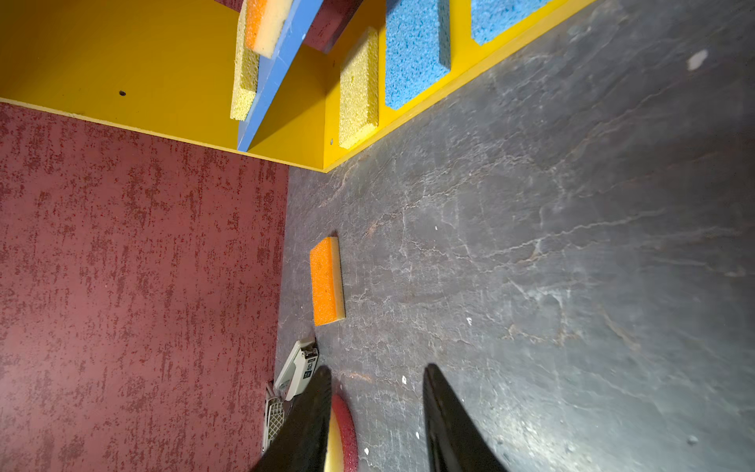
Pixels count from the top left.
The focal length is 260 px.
longest side of the orange sponge ... 0.116 m.
